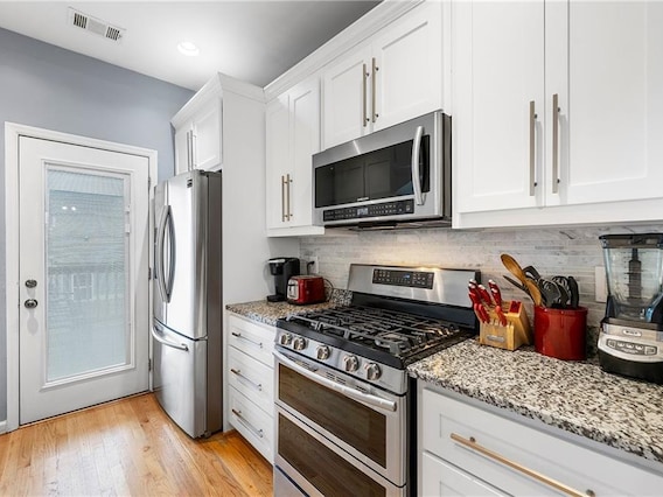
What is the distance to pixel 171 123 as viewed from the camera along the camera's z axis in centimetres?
296

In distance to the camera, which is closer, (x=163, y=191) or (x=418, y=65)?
(x=418, y=65)

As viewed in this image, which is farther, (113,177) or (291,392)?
(113,177)

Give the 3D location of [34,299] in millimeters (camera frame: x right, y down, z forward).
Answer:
(-2175, 372, 2336)

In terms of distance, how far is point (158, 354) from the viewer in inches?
102

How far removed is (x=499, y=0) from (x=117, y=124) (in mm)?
2772

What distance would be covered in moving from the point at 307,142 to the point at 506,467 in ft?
5.94

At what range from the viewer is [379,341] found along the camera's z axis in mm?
1306

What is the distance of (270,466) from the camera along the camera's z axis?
196 centimetres

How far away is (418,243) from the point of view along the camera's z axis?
6.27ft

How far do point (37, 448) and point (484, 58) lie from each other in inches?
128

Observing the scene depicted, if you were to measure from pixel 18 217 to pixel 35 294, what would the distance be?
22.3 inches

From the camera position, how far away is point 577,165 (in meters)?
1.09

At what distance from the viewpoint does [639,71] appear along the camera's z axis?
984 millimetres

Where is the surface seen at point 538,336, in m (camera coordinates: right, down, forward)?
(0.78, 0.33, 1.30)

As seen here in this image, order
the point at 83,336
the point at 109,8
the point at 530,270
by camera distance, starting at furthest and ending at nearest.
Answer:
the point at 83,336, the point at 109,8, the point at 530,270

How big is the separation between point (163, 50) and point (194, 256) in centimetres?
161

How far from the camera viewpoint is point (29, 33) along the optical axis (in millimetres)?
2260

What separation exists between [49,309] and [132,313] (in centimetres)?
56

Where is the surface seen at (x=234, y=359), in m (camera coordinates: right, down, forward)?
(-0.65, 0.74, 2.19)

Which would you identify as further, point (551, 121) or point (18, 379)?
point (18, 379)

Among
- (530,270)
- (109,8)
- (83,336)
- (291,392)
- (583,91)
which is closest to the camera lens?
(583,91)

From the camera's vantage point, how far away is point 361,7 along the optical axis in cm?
209
